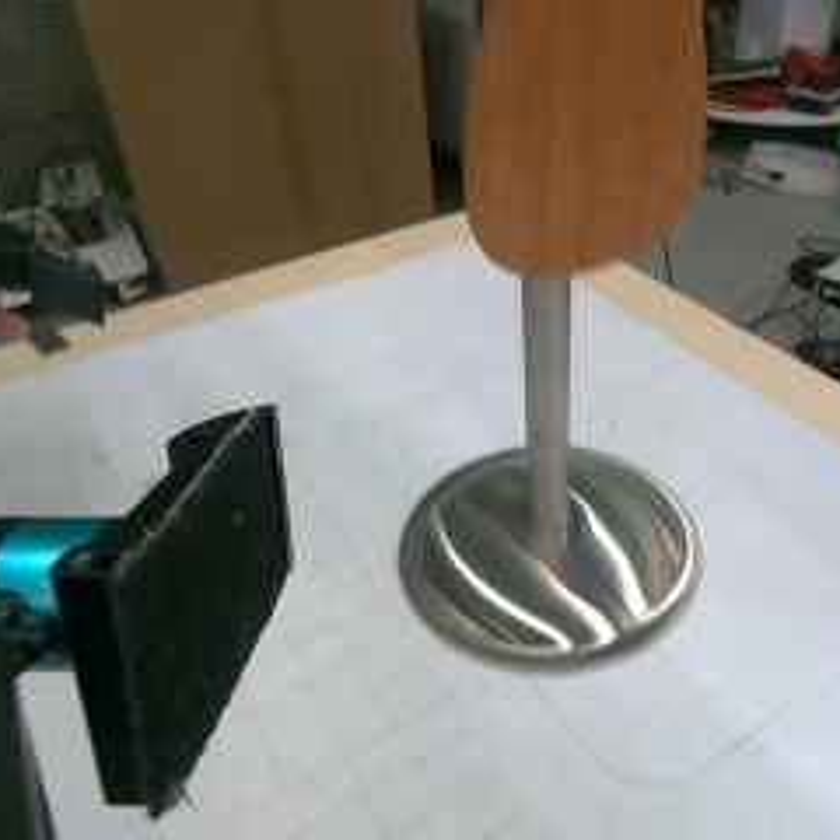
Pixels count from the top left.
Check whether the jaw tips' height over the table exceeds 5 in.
Yes

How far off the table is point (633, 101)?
8.8 in

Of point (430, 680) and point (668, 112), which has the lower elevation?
Point (430, 680)

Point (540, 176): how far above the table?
8.1 in

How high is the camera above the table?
11.0 in

